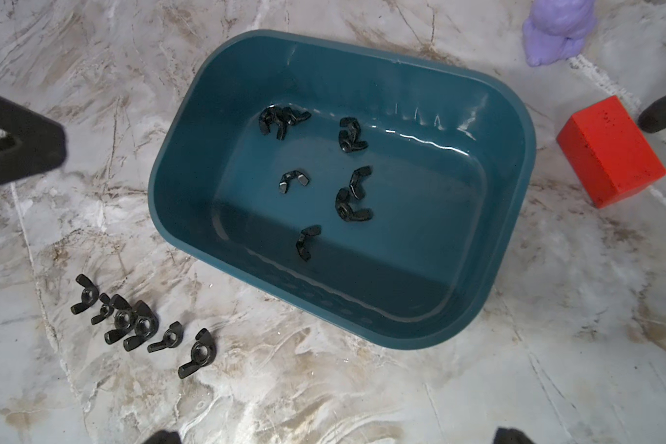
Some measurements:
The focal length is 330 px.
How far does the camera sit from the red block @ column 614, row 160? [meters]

0.205 meters.

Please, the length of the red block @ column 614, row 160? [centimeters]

6.0 centimeters.

